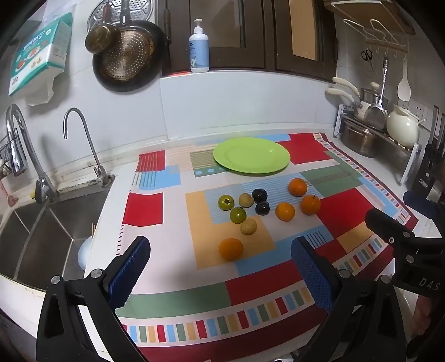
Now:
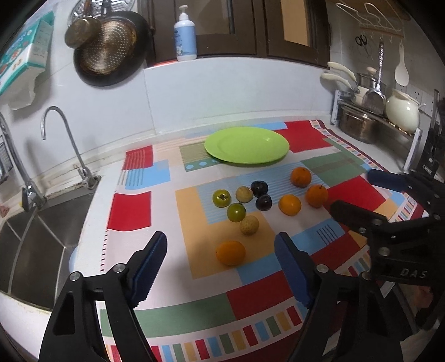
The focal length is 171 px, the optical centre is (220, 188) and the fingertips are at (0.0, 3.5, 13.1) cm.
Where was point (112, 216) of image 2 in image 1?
[127, 212]
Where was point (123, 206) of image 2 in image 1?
[137, 204]
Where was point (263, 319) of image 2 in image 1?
[255, 306]
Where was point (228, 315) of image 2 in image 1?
[225, 301]
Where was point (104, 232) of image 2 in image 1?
[120, 226]
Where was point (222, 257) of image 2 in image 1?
[223, 253]
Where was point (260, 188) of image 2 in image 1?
[260, 195]
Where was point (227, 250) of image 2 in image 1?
[228, 246]
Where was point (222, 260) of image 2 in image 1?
[223, 254]
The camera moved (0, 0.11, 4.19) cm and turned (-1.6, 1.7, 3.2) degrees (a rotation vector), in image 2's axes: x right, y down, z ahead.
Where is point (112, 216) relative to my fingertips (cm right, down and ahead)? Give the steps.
In image 1: (127, 212)
Lens distortion: too large to triangulate
Depth by eye: about 25.8 cm
Right of the camera: about -19.3 cm
Down from the camera: about 4.9 cm
Offset = (right, down, depth) - fingertips = (-19.3, 4.9, 25.8) - (0.0, 3.5, 13.1) = (-19.3, 1.4, 12.7) cm
Between the fingers? no
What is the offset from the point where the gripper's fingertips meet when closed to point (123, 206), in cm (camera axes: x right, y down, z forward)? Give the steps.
In image 1: (137, 204)
Lens distortion: too large to triangulate
Depth by eye: about 28.6 cm
Right of the camera: about -18.5 cm
Down from the camera: about 3.3 cm
Offset = (right, down, depth) - fingertips = (-18.5, 3.3, 28.6) - (0.0, 3.5, 13.1) = (-18.5, -0.2, 15.5) cm
Between the fingers? no
